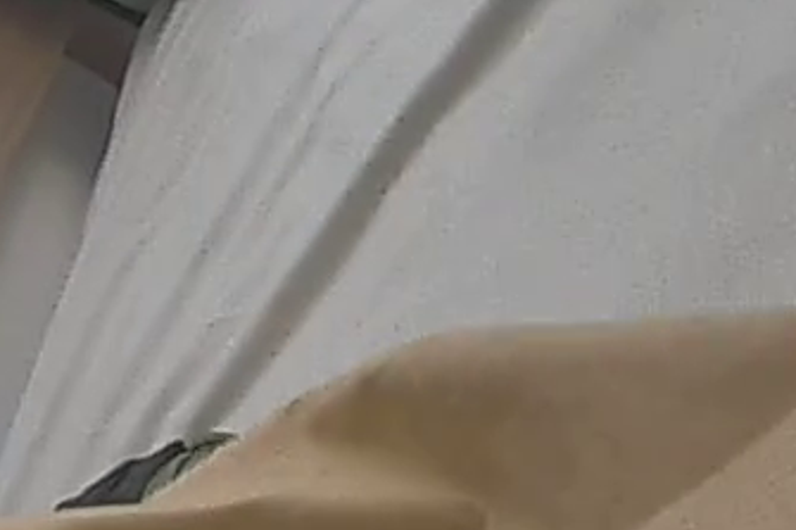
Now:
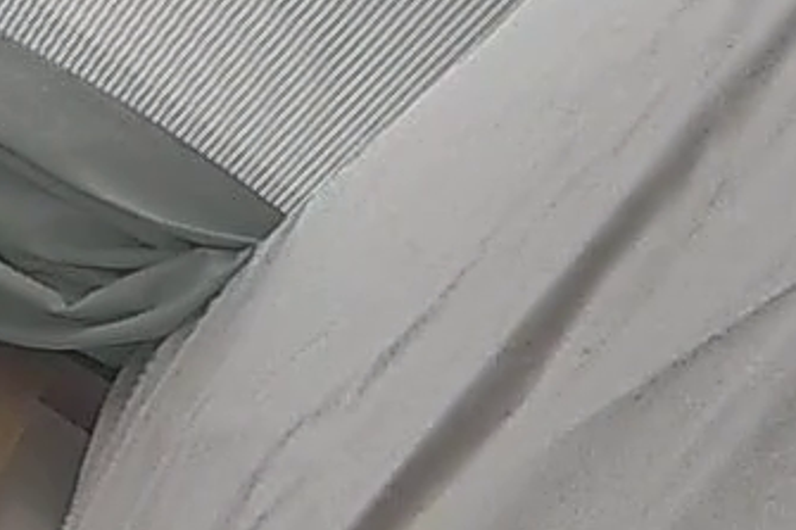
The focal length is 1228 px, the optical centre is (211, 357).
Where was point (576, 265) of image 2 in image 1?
out of view
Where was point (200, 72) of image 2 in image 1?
out of view
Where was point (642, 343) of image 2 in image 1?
out of view
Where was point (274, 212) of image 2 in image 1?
out of view
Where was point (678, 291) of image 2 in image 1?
out of view
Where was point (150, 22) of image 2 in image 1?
out of view
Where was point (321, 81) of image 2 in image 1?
out of view
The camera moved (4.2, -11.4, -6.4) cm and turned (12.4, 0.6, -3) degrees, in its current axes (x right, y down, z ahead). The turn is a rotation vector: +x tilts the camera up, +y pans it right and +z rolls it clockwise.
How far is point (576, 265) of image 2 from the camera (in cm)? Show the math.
Same point in image 1: out of view, so can't triangulate
Depth by eye ≈ 68.9 cm
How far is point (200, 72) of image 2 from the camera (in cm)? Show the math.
Same point in image 1: out of view, so can't triangulate
Depth by eye ≈ 146.2 cm
